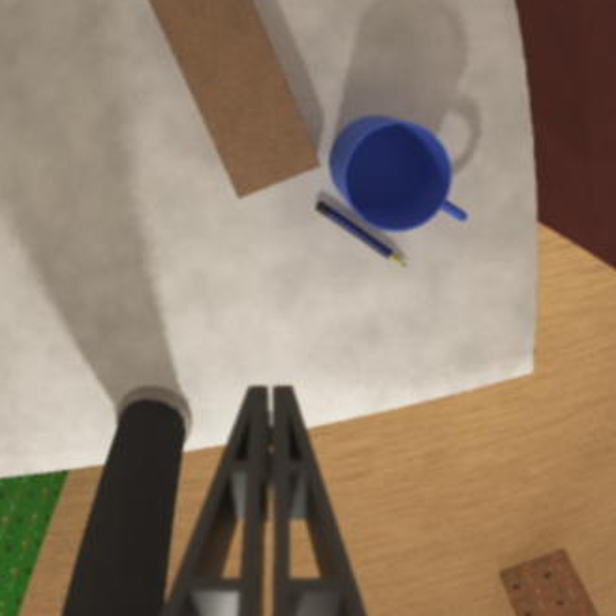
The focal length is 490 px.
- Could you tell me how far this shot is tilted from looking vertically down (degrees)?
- roughly 26°
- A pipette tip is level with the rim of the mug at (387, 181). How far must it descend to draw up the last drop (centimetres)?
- roughly 7cm
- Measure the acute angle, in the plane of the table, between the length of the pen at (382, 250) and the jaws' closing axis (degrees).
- roughly 36°
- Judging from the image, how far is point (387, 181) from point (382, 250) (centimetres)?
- roughly 7cm
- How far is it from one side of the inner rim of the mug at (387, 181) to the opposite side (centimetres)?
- roughly 9cm
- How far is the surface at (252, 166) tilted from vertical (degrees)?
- roughly 90°
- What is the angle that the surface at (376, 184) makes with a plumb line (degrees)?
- roughly 90°
